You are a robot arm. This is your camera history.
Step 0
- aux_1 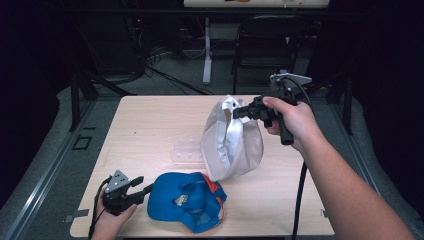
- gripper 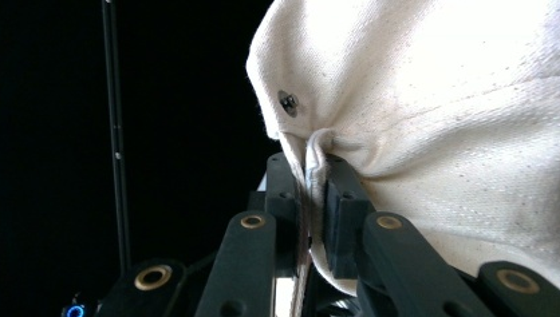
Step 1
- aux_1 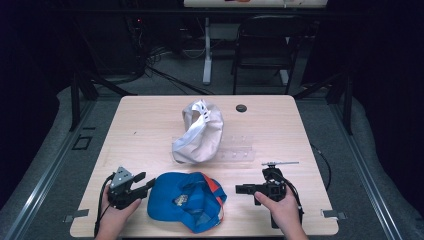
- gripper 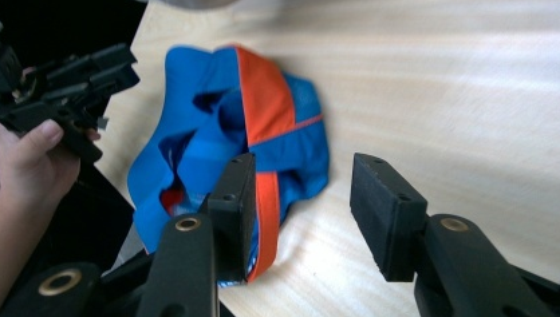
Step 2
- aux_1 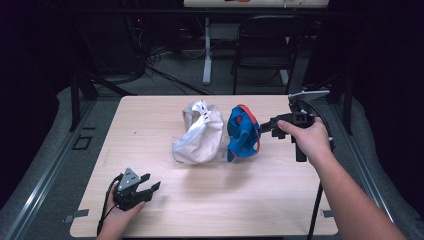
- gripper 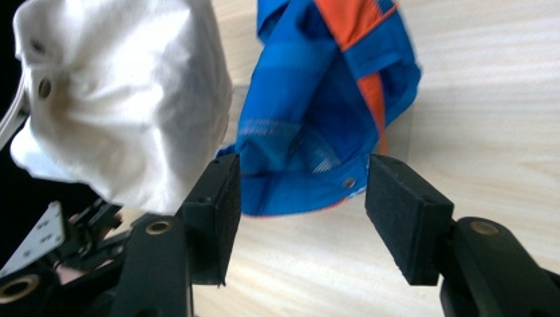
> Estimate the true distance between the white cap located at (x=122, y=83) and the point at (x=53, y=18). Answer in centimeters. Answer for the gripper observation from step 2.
Approx. 5.8 cm
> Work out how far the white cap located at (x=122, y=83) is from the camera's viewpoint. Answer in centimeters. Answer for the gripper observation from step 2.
Approx. 18.8 cm
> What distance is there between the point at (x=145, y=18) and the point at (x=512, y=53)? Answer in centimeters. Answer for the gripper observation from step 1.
Approx. 51.0 cm
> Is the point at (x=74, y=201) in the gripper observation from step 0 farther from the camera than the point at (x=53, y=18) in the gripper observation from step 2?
Yes
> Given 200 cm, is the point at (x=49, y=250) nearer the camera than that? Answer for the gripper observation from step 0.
Yes
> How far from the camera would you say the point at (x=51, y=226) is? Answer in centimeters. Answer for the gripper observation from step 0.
Approx. 101.3 cm
